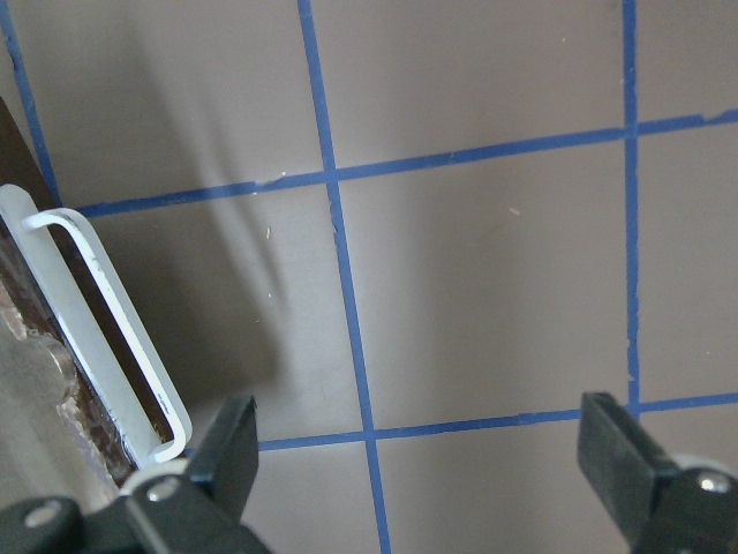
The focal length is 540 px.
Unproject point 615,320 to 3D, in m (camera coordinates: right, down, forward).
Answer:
(0.200, 0.038, 0.454)

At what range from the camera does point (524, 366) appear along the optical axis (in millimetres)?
468

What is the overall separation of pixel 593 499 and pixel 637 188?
0.285m

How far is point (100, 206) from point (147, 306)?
0.092 meters

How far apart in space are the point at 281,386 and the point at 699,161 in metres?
0.390

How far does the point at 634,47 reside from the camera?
0.399 m

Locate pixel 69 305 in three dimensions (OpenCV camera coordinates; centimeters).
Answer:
(-17.6, 1.7, 30.7)

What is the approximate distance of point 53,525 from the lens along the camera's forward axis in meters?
0.090

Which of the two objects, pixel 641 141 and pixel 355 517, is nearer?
pixel 641 141

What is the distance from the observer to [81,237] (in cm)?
29.6

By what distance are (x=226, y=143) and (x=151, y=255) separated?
11.7 cm

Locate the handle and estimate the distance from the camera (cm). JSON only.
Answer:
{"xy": [126, 315], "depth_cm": 30.8}

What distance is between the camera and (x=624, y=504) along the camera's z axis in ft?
0.386

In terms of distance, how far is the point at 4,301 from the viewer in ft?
0.916

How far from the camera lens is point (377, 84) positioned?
1.360 ft

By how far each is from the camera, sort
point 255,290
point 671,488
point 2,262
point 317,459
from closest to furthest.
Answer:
1. point 671,488
2. point 2,262
3. point 255,290
4. point 317,459

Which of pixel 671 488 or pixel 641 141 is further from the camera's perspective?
pixel 641 141

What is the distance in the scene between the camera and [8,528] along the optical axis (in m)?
0.090
